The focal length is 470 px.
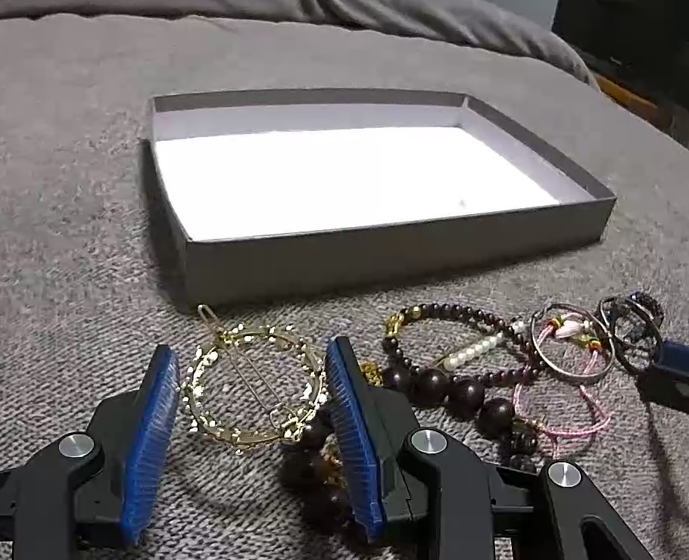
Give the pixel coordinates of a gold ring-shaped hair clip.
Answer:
[196,385]

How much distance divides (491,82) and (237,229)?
1.845 feet

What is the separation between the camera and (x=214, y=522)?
120 millimetres

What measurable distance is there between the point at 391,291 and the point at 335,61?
17.31 inches

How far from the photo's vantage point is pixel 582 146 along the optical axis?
0.496m

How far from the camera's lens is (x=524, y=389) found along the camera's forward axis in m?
0.194

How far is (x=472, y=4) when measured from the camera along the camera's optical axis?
0.853m

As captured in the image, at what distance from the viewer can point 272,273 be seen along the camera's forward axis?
0.639 ft

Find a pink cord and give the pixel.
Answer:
(565, 423)

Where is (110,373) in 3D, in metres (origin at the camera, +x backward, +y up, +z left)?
(-0.153, -0.036, 0.084)

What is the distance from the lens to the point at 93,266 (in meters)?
0.196

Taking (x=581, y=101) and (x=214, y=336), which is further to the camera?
(x=581, y=101)

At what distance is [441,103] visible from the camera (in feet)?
1.334

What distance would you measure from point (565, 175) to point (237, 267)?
279 millimetres

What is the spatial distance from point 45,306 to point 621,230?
0.396 m

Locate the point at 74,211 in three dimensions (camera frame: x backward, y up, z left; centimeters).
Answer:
(-22.4, 3.6, 14.7)

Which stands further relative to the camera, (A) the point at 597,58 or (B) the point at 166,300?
(A) the point at 597,58

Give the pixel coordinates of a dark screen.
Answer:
(634,22)

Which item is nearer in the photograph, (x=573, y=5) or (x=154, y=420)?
(x=154, y=420)

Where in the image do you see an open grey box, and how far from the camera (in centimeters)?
[391, 256], 21.8 centimeters

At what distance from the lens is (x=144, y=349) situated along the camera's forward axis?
16.6cm
